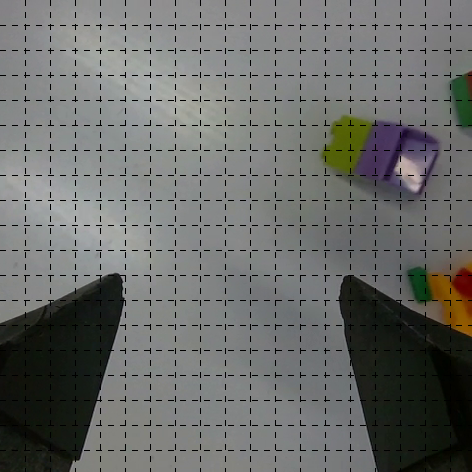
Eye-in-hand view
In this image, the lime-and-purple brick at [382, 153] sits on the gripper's right.
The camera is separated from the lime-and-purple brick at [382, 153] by 21 centimeters.
